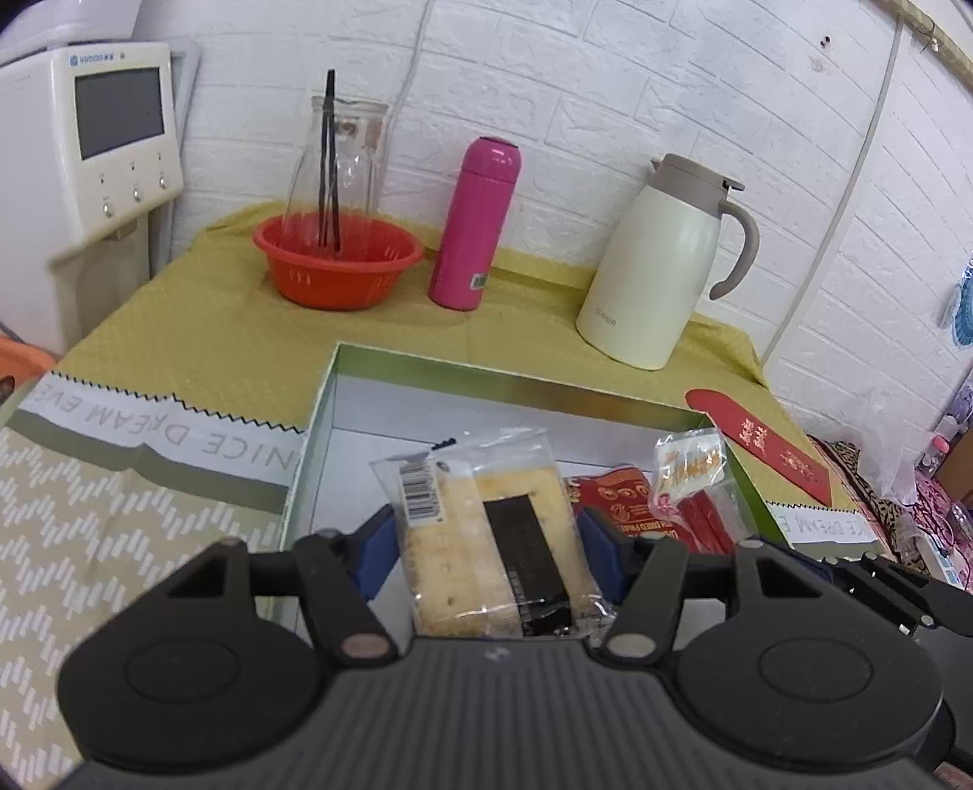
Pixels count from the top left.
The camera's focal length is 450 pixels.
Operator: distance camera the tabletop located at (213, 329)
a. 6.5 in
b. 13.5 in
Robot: b
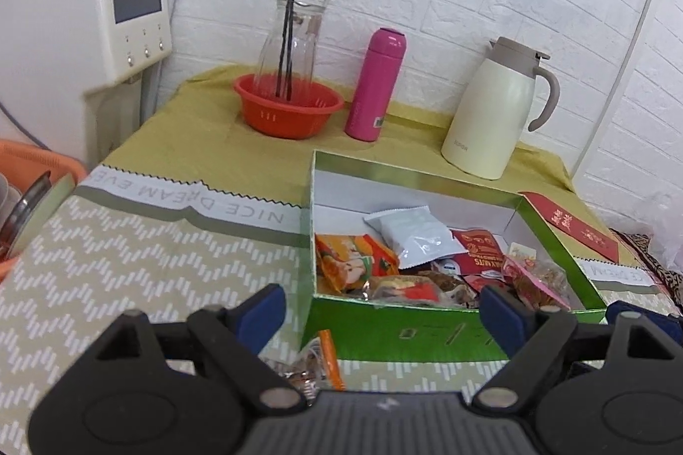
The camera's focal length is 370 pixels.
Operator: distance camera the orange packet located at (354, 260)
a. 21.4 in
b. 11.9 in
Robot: b
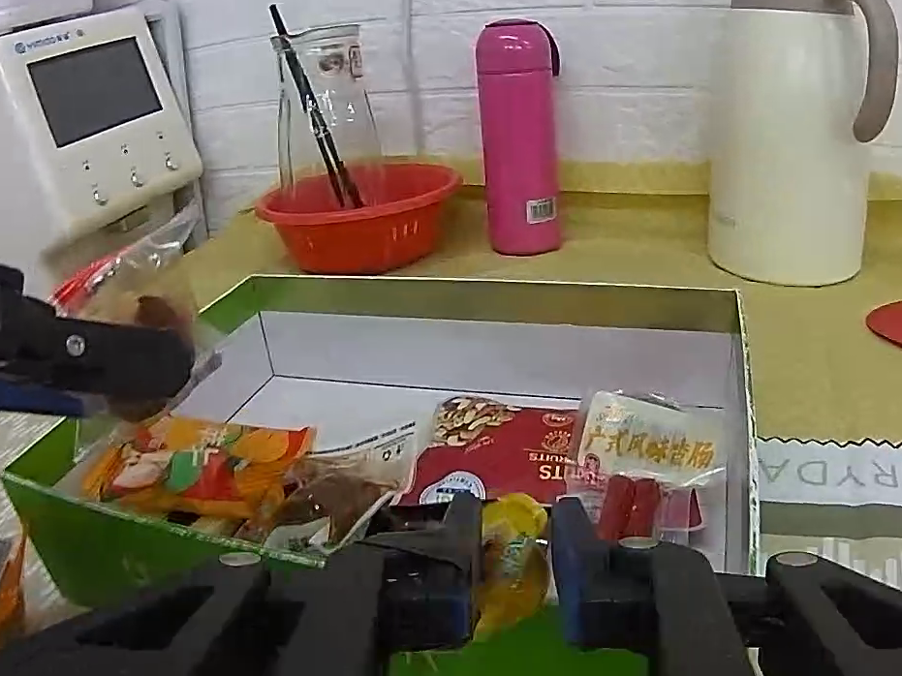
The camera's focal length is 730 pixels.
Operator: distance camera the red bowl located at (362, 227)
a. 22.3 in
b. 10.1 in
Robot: a
